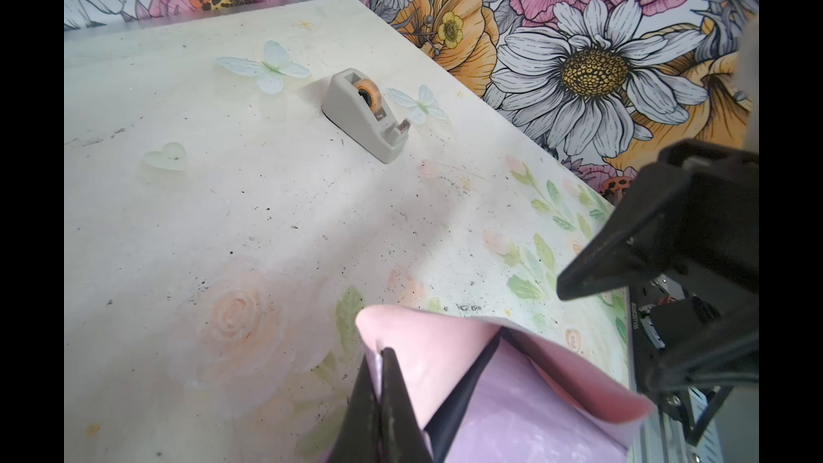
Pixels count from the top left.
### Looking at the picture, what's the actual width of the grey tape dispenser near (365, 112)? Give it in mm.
Just about 66mm.

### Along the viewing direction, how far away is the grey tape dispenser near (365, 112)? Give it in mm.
Around 339mm.

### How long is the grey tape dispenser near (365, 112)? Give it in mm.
My estimate is 120mm.

